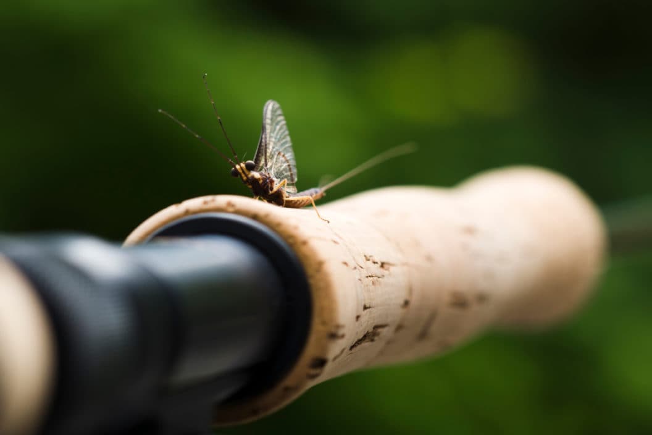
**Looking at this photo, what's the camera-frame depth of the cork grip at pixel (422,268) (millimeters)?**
175 mm

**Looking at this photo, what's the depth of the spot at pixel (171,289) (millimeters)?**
127 mm

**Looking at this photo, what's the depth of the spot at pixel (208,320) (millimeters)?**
129 mm

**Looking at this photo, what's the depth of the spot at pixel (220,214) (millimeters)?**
144 mm

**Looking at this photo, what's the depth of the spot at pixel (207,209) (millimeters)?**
146 mm

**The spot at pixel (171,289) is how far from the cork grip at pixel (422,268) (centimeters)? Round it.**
6 cm

